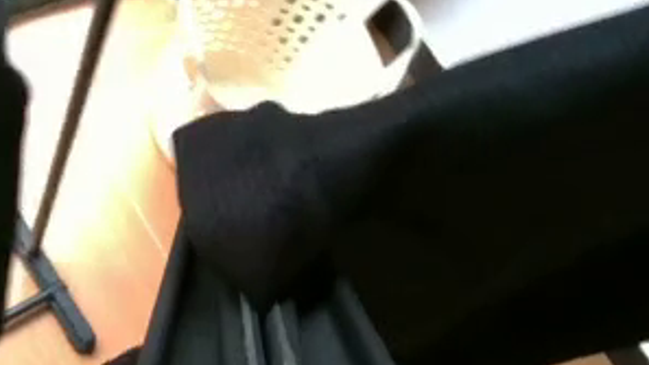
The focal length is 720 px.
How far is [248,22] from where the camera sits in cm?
142.7

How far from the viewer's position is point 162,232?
1.359m

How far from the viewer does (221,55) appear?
145.3 centimetres

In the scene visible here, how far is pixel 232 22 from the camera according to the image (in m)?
1.415

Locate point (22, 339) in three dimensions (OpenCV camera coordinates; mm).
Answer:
(-522, 272, 1146)

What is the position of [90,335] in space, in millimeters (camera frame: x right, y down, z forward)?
(-413, 270, 1190)

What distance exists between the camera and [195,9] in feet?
4.323

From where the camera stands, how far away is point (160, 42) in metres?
1.562

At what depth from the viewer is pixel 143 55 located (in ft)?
5.001

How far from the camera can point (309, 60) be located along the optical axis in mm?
1445

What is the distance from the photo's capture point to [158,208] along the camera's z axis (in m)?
1.376
